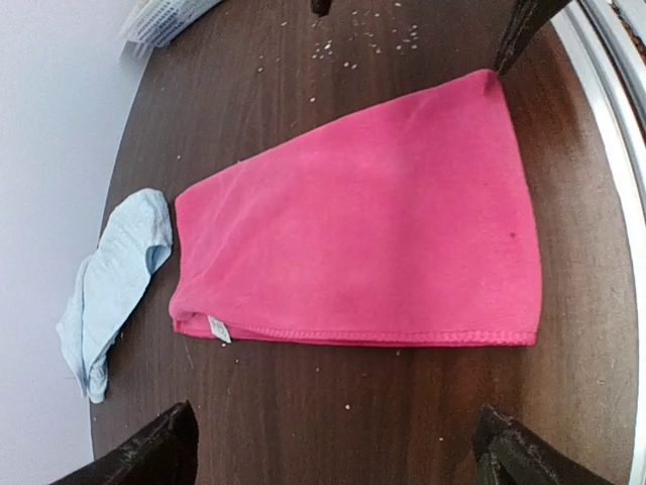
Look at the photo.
In the wrist camera image, does the pink towel at 382,229 need to be moved right or left to be at the pale blue towel at 135,243?
(1) left
(2) right

1

In comparison to the pink towel at 382,229, how is the pale blue towel at 135,243 placed relative to the camera: farther or closer?
(1) farther
(2) closer

1

